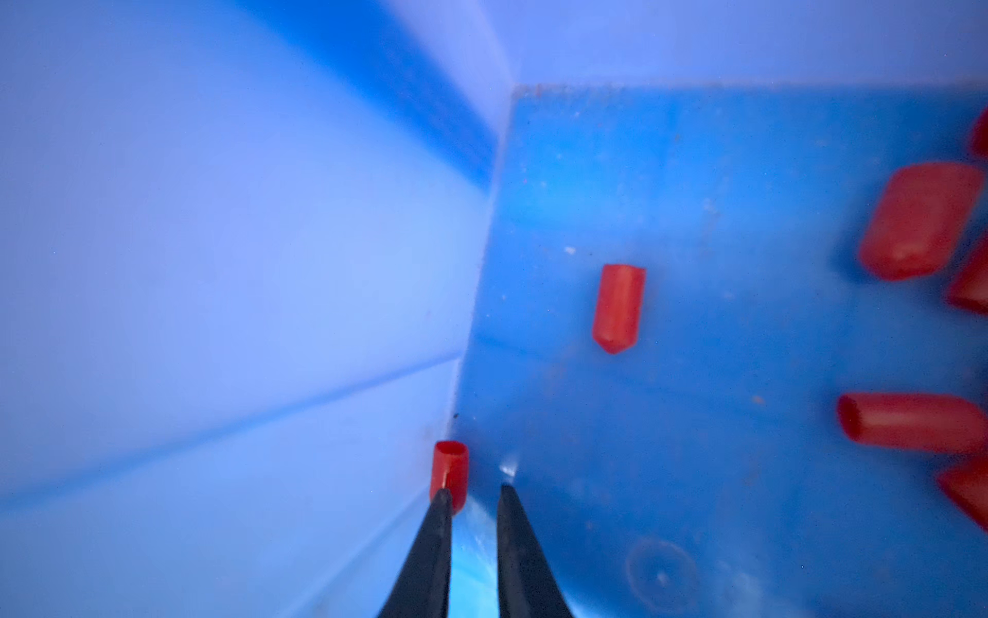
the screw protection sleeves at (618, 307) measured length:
2.2 cm
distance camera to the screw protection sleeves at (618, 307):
8.5 cm
